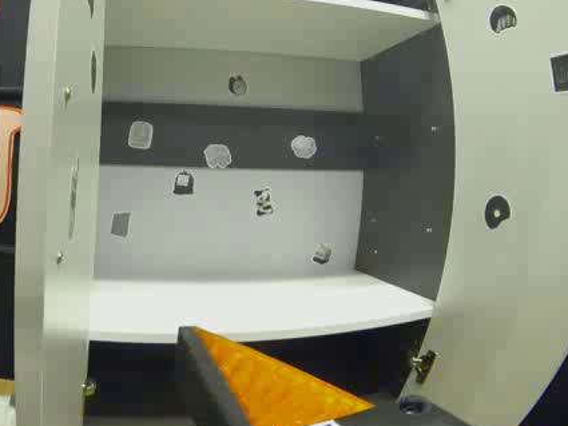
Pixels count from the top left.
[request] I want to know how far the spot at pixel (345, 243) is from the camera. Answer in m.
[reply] 0.877 meters.
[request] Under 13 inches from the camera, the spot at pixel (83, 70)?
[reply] Yes.
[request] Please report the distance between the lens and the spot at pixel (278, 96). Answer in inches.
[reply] 31.0 inches.
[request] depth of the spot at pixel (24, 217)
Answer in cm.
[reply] 16.5 centimeters.
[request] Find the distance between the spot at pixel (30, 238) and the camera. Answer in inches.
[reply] 6.5 inches.
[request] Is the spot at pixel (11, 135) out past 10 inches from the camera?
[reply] Yes.
